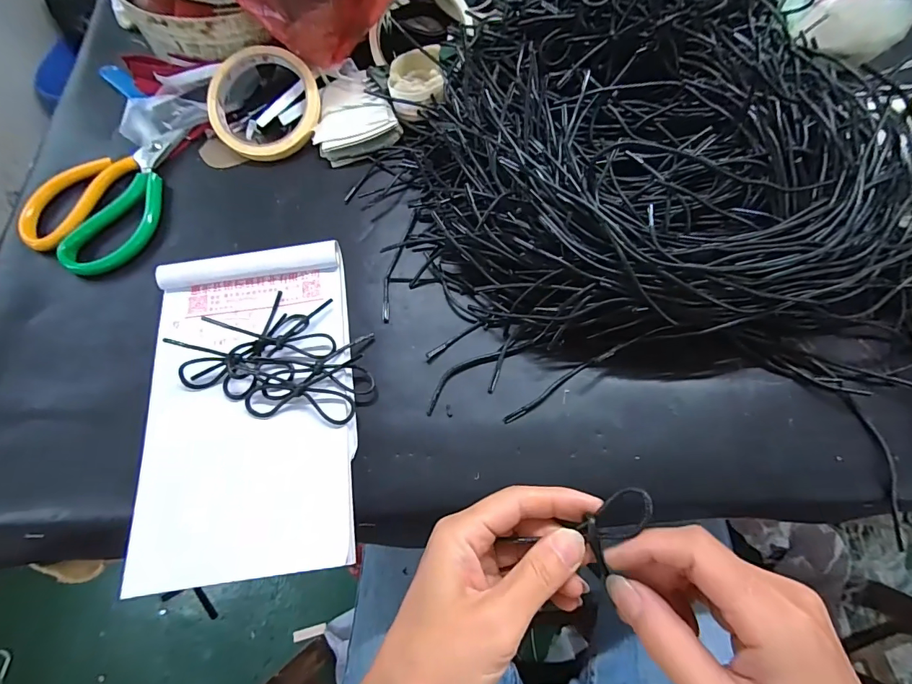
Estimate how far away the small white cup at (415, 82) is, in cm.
36.1
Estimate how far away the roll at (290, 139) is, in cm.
36.7
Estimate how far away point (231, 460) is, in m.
0.276
